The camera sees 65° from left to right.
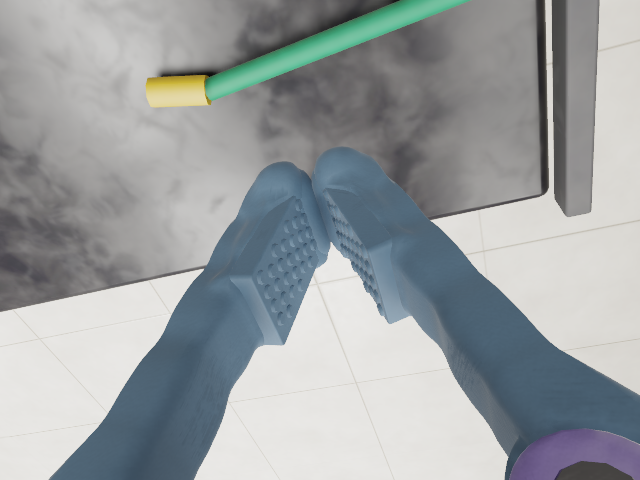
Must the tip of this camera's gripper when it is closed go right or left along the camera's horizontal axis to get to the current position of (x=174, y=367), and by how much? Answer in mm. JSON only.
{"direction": "left", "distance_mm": 26}

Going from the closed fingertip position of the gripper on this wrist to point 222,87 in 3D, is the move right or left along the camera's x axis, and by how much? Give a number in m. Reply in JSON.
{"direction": "left", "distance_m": 0.069}

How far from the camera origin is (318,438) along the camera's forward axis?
2.445 m

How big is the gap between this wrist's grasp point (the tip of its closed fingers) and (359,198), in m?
0.027

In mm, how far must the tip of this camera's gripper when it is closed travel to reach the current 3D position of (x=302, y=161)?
276

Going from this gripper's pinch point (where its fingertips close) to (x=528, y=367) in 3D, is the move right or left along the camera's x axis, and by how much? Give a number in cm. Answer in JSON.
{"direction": "right", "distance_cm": 2.8}

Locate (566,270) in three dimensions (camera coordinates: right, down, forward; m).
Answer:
(0.869, 0.108, 1.757)

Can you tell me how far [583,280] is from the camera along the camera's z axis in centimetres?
178.2

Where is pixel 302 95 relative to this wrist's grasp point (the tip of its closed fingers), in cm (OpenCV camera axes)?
(-1.3, -9.7, 23.8)

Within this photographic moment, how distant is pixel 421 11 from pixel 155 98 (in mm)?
191

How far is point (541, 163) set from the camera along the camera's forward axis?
401 millimetres

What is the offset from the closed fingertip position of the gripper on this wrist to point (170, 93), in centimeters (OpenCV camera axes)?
(-10.6, -9.3, 21.8)

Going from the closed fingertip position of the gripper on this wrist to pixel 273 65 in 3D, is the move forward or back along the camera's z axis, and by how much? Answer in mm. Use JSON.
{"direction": "forward", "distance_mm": 207}

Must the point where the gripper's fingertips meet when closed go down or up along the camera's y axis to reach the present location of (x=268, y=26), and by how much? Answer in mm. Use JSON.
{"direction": "up", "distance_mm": 136}

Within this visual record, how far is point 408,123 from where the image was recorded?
38.4cm

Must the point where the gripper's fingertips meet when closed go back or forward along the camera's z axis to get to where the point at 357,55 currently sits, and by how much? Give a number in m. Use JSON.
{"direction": "forward", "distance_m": 0.219}

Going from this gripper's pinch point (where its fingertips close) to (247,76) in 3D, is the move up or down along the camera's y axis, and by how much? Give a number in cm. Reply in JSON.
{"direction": "up", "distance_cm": 10.3}

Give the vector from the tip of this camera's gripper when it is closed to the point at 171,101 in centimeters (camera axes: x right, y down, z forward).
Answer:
(-10.7, -8.8, 22.2)
